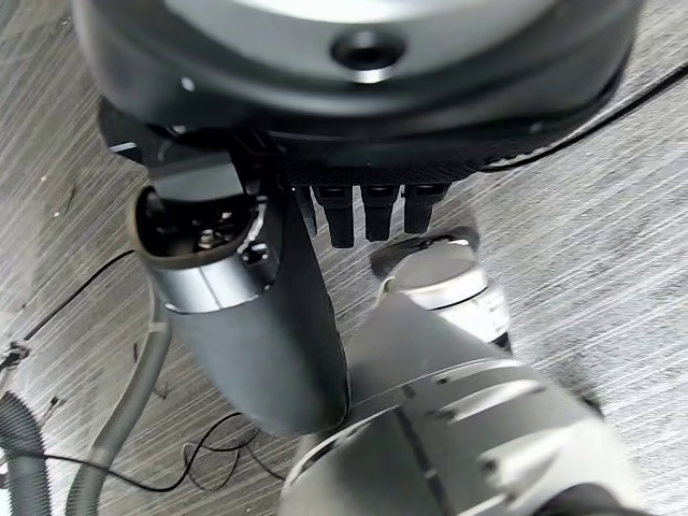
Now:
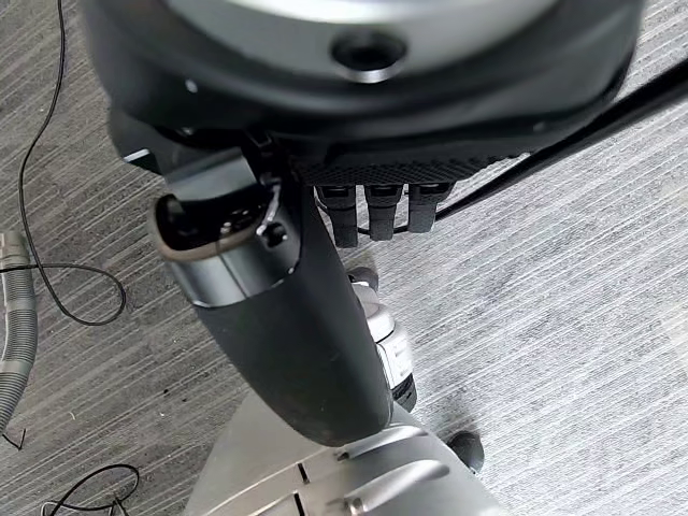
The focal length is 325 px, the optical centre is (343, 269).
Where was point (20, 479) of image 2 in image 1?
[164, 424]
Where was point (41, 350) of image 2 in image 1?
hidden
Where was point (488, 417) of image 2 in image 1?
[612, 384]
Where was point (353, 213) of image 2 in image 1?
on the gripper
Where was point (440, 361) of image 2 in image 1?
[553, 324]
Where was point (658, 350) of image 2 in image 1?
out of view
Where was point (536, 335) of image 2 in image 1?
[676, 293]
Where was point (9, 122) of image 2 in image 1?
hidden
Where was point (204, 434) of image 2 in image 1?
hidden
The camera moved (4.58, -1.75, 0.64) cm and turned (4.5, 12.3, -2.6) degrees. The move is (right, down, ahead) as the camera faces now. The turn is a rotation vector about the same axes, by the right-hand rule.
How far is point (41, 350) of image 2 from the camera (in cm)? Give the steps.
In image 1: hidden, so can't triangulate
Depth by eye: about 61.7 cm
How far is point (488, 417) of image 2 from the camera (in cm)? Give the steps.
In image 1: (612, 384)
Lens distortion: small
Without the rotation = (612, 384) rotated by (-4.5, -12.3, 2.6) degrees = (512, 405)
Disparity in x = 512 - 488 = 24 px
Pixels from centre = 512 - 343 = 169 px
Depth = (focal length * move right - pixels from centre * move ahead) / disparity = (325 * 4.58 - 169 * 0.64) / 24 = (1488.5 - 108.16) / 24 = 1380.34 / 24 = 57.5 cm
